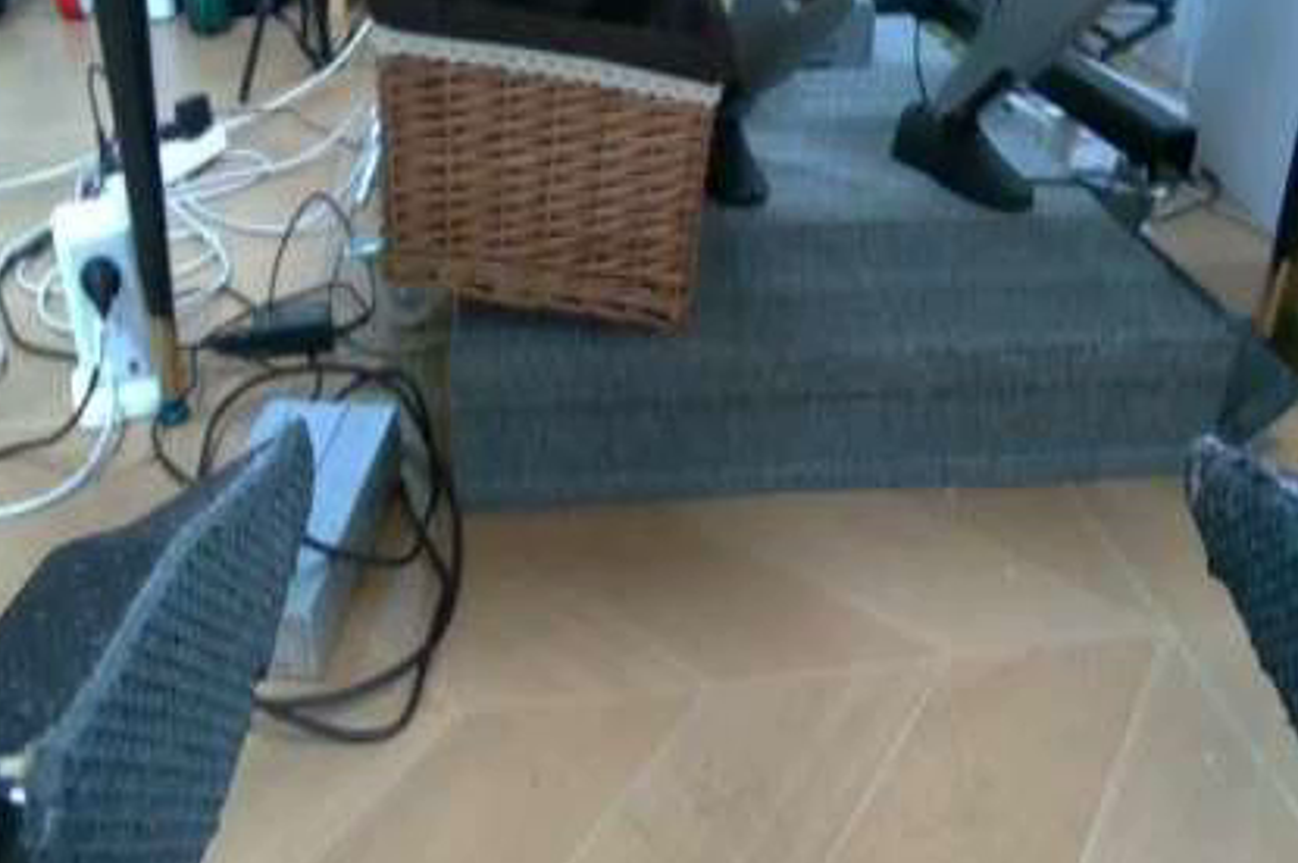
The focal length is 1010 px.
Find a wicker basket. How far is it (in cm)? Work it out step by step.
Position in the image: (542, 170)
Edge pixels: (389, 157), (701, 205)
Size in the image = √((701 - 389)² + (205 - 157)²) = 316 px
Real size ≈ 28.5 cm
Depth = focal length · real size / size in the image = 1010 · 28.5 / 316 = 91.1 cm
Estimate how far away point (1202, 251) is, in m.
1.438
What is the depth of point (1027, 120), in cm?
153.5
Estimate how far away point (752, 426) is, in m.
0.972
